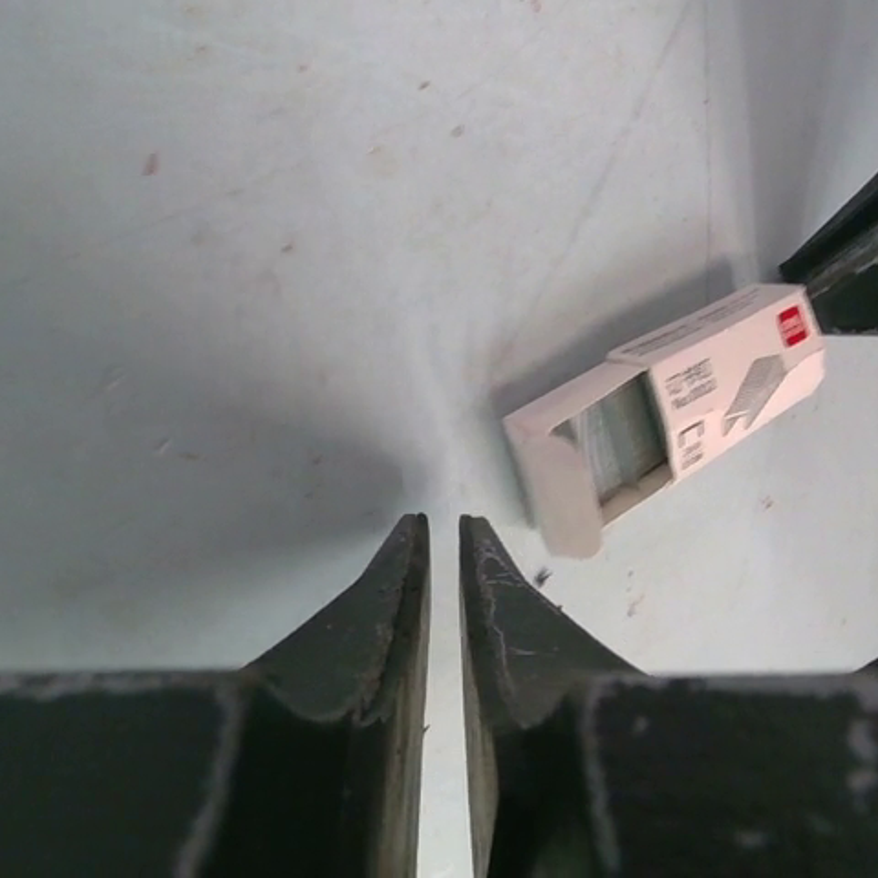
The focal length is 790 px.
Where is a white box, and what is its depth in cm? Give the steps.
Position in the image: (723, 366)
Edges: (629, 343), (703, 463)
Size in pixels = √((703 − 629)² + (463 − 343)²) = 141 px
Actual size ≈ 3.2 cm
Distance = focal length × actual size ÷ size in pixels = 790 × 3.2 ÷ 141 = 17.9 cm
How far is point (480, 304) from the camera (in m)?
0.160
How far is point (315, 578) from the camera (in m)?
0.146
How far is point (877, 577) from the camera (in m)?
0.268
